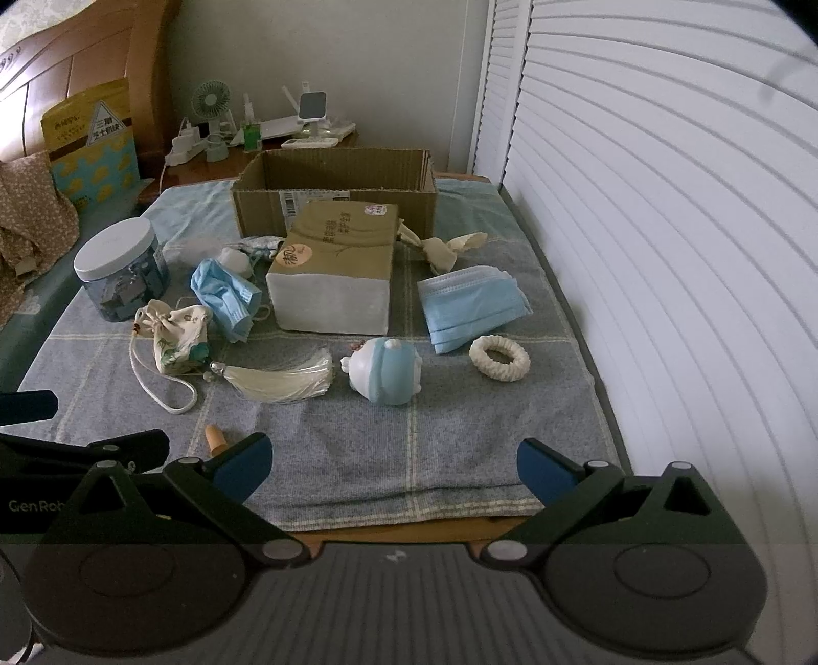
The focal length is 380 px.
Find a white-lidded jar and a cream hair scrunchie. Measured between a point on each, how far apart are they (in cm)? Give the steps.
White-lidded jar: pixel (120, 266), depth ≈ 27.9 cm
Cream hair scrunchie: pixel (518, 368), depth ≈ 27.7 cm
Difference in the image plane ≈ 36.3 cm
Depth difference = 27.9 - 27.7 = 0.2 cm
Straight-line distance = √(difference in the image plane² + depth difference²) = √(36.3² + 0.2²) = 36.3 cm
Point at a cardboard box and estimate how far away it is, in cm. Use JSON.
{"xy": [279, 181], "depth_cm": 46.8}
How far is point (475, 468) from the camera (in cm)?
23.1
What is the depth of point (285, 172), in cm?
46.1
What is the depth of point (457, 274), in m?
0.29
